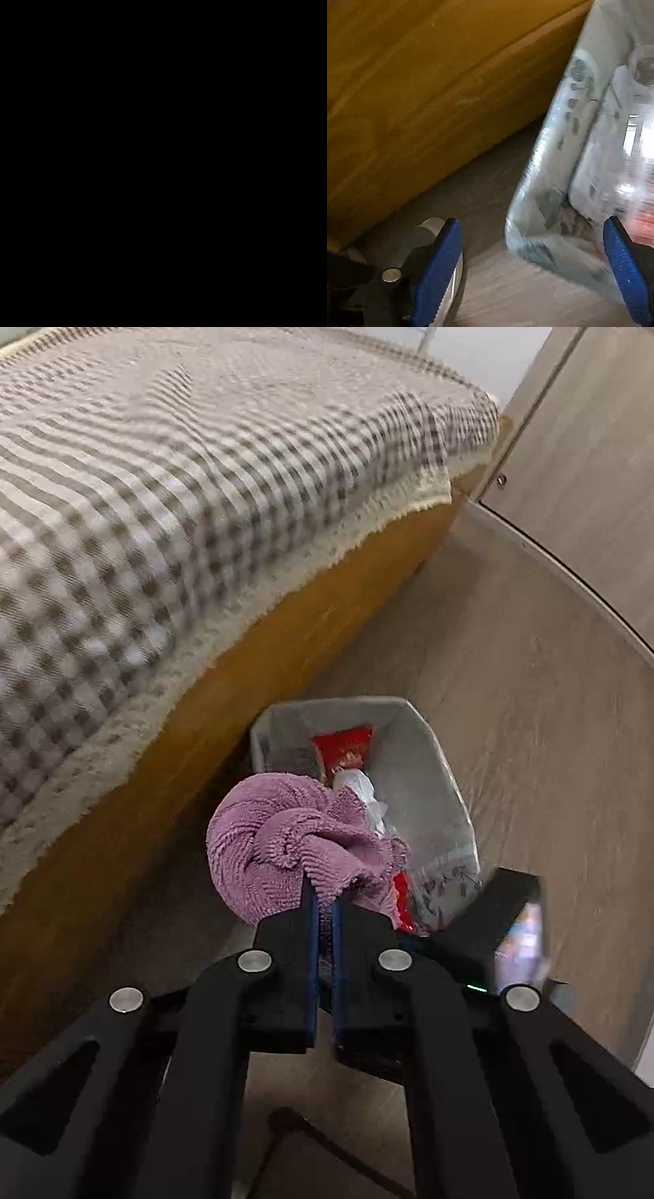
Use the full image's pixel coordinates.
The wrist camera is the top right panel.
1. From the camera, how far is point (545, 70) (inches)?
I'd say 12.0in.
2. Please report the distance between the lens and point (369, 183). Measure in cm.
The camera is 38.6cm from point (369, 183).
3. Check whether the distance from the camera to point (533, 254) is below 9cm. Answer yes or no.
no
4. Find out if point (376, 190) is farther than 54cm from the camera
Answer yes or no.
no
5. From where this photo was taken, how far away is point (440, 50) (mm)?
About 243mm.
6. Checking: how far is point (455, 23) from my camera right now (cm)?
Looks like 22.2cm.
